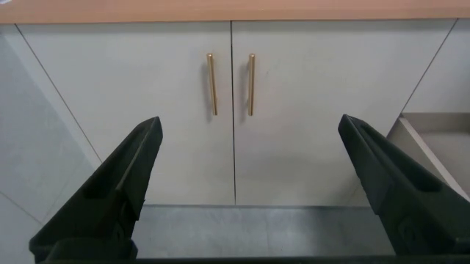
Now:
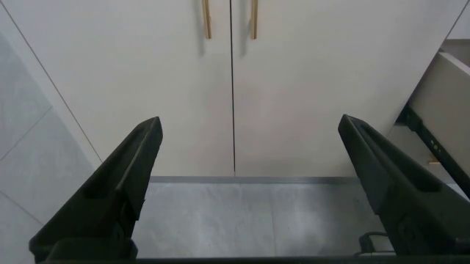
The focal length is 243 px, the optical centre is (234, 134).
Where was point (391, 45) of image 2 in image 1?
[361, 115]
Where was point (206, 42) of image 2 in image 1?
[213, 116]
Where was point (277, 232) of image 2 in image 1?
[272, 253]
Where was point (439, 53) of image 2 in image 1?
[399, 118]
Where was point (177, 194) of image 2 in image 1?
[184, 217]
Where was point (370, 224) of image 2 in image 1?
[353, 247]
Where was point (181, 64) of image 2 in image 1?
[192, 127]
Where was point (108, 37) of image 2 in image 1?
[135, 109]
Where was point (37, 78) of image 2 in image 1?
[75, 136]
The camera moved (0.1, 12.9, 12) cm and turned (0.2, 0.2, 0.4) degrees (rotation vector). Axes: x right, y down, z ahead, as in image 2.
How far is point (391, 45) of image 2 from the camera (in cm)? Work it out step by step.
Match in image 1: (361, 115)
Lens distortion: small
Corrected for the turn = (361, 115) rotated by (-0.2, -0.2, -0.4) degrees = (360, 115)
Shift in y = 115 − 45 = 70 px
Pixels from centre = 115 − 134 = -19 px
Depth = (focal length × move down − pixels from centre × move ahead) ÷ shift = (243 × 12.9 − (-19) × 12) ÷ 70 = (3134.7 − (-228)) ÷ 70 = 3362.7 ÷ 70 = 48.0 cm
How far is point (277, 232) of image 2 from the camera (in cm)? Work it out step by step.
Match in image 1: (272, 253)
Lens distortion: small
Corrected for the turn = (272, 253) rotated by (-0.2, -0.2, -0.4) degrees = (272, 254)
Shift in y = 254 − 232 = 22 px
Pixels from centre = 254 − 134 = 120 px
Depth = (focal length × move down − pixels from centre × move ahead) ÷ shift = (243 × 12.9 − 120 × 12) ÷ 22 = (3134.7 − 1440) ÷ 22 = 1694.7 ÷ 22 = 77.0 cm
